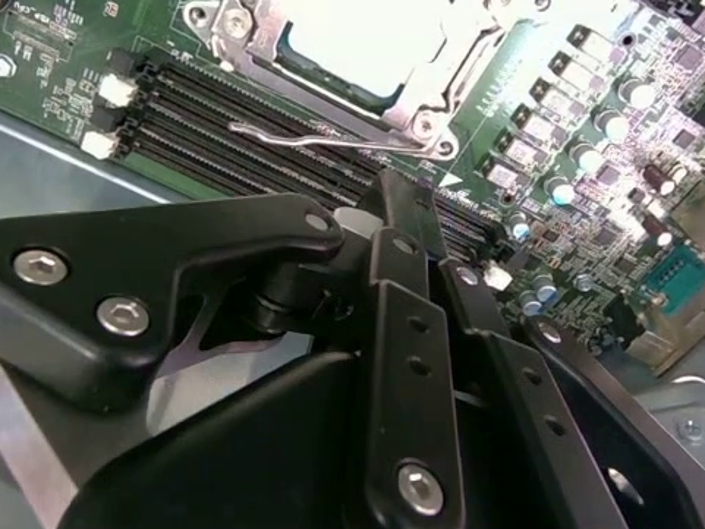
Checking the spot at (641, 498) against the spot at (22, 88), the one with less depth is the spot at (641, 498).
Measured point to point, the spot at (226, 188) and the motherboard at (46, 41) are 7.6 centimetres apart.
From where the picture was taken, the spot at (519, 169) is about 21.0 centimetres away.
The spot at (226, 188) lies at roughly 21.3 centimetres from the camera.
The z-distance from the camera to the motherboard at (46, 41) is 18.7 centimetres.
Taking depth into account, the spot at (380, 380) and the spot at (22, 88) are 18.2 centimetres apart.
